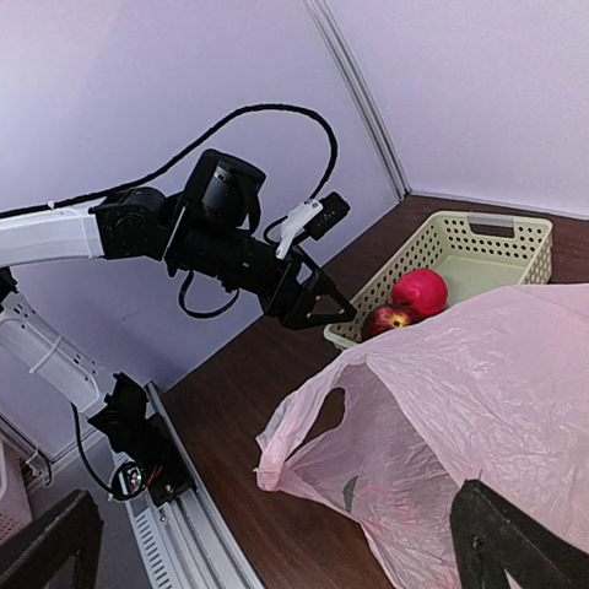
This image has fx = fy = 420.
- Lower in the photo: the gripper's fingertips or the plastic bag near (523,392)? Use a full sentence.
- The gripper's fingertips are lower in the photo.
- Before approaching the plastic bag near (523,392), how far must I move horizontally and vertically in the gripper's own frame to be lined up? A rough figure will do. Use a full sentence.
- In the tool frame, pointing the fingers straight at the plastic bag near (523,392) calls for a shift of 15 cm to the right and 5 cm down.
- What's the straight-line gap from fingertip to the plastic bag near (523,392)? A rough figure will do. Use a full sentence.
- From the end effector fingertips to the plastic bag near (523,392) it is 19 cm.
